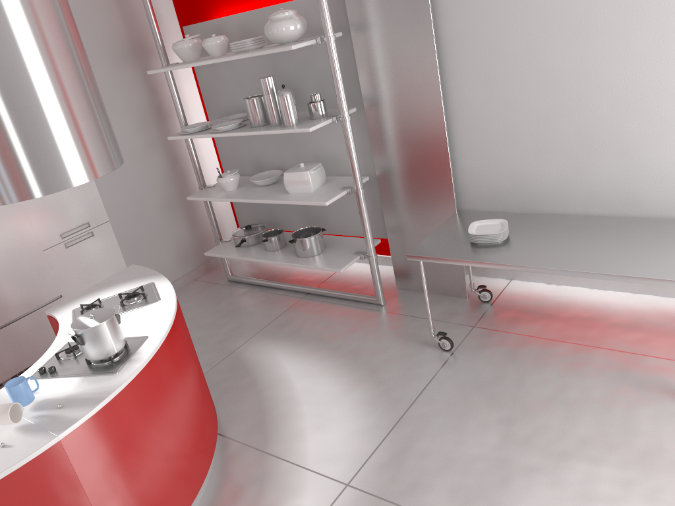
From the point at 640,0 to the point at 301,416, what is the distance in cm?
284

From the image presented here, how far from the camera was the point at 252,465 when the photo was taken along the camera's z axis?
309 centimetres

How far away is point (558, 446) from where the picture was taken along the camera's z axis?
9.15 feet

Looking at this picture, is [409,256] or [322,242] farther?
[322,242]

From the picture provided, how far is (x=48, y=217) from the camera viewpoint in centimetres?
446

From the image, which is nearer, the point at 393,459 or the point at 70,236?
the point at 393,459

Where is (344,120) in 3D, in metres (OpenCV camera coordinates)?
(0.05, -0.87, 3.85)

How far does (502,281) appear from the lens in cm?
437

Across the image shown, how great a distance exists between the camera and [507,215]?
12.3ft

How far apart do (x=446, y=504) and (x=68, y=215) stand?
356cm

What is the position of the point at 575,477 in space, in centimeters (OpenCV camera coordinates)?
(106, 100, 260)

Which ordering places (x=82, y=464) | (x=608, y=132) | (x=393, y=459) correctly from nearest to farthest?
(x=82, y=464) < (x=393, y=459) < (x=608, y=132)

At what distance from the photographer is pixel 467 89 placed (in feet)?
11.9

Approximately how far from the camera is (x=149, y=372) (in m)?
2.57

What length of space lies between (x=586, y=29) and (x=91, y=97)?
2.50 metres

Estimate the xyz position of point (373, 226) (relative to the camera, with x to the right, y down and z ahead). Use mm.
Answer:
(280, -208, 4553)

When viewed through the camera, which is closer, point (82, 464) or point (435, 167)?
point (82, 464)

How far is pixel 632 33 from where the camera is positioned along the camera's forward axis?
9.83 ft

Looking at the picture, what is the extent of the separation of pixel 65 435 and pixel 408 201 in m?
2.72

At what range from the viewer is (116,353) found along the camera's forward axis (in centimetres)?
257

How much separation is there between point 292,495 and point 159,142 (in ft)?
11.4

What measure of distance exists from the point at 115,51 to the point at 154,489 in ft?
12.0

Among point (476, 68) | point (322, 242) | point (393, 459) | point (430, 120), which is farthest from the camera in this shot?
point (322, 242)
